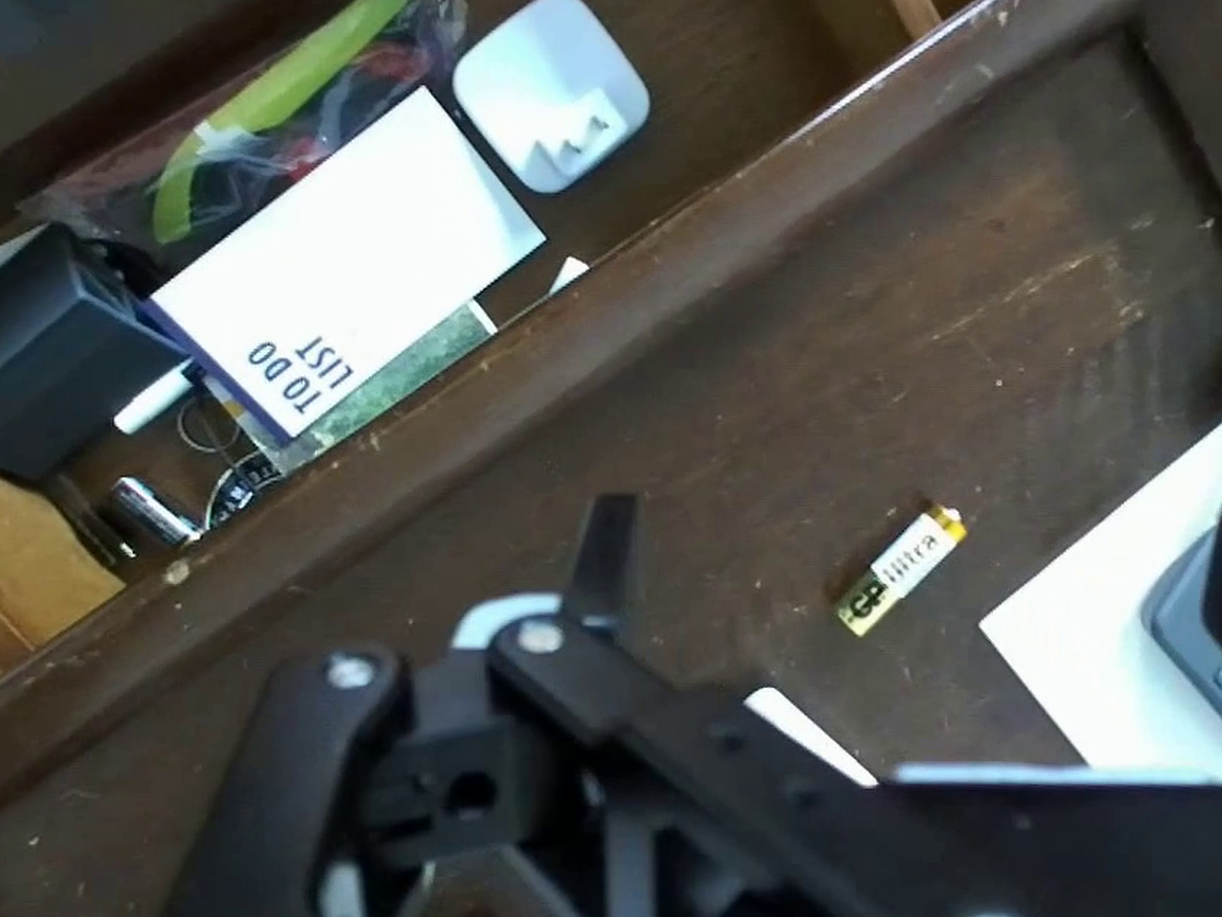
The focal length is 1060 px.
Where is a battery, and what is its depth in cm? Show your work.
Position in the image: (928, 538)
Edges: (844, 624), (956, 512)
Apparent span = √((956 - 844)² + (624 - 512)²) = 158 px
True span ≈ 5.2 cm
Distance from the camera = focal length × true span / apparent span = 1060 × 5.2 / 158 = 34.9 cm
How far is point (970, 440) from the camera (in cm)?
35.1
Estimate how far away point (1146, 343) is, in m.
0.356
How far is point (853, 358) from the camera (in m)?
0.338
